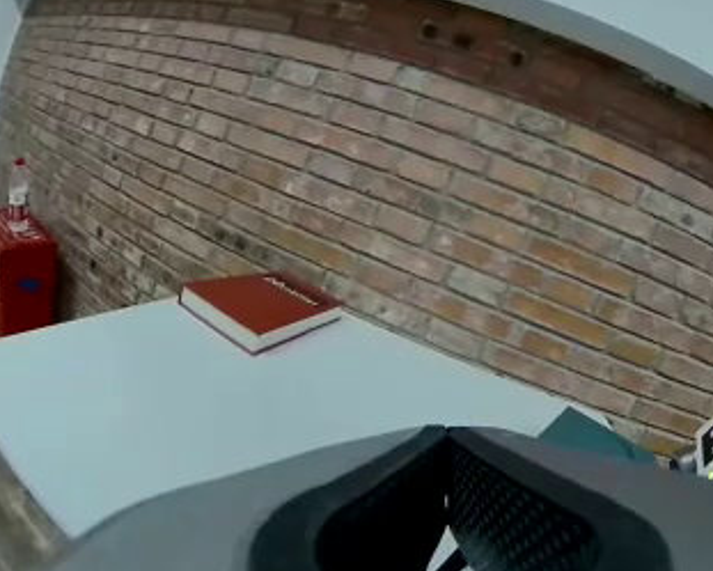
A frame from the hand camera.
I'd like to know the distance between the surface at (528,368) and the surface at (390,177).
Options: 28.4cm | 48.1cm

48.1cm

between the surface at (512,485) and the surface at (390,177) which is further from camera
Options: the surface at (512,485) | the surface at (390,177)

the surface at (390,177)

How far away from the viewer does the surface at (610,102) sit?
Options: 50.0cm | 108.4cm | 23.0cm | 10.6cm

50.0cm

I'd like the distance from the camera to the surface at (675,5).
Options: 31.7cm | 20.9cm

31.7cm

what is distance of the surface at (507,74) to the camera
Options: 110.5cm | 56.5cm

56.5cm

Guess how far the surface at (636,439) is from the lens.
Options: 103.9cm | 56.7cm

56.7cm

